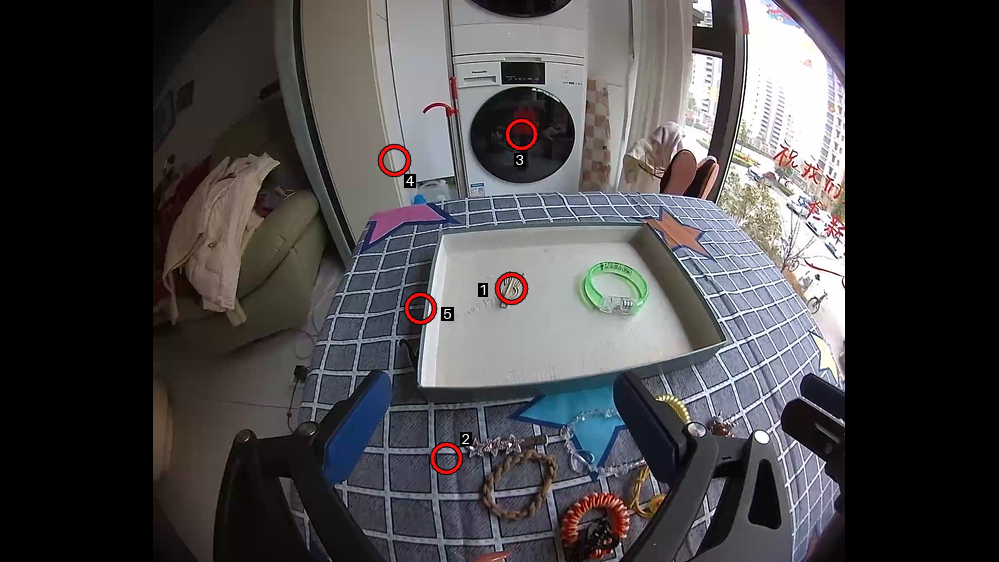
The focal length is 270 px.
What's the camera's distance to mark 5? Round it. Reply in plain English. The camera is separated from mark 5 by 29 centimeters.
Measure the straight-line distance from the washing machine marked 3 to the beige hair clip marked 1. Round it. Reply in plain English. The Euclidean distance from the washing machine marked 3 to the beige hair clip marked 1 measures 106 centimeters.
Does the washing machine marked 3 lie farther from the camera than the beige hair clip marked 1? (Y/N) Y
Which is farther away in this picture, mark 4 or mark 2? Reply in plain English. Between mark 2 and mark 4, the one that lies farther from the camera is mark 4.
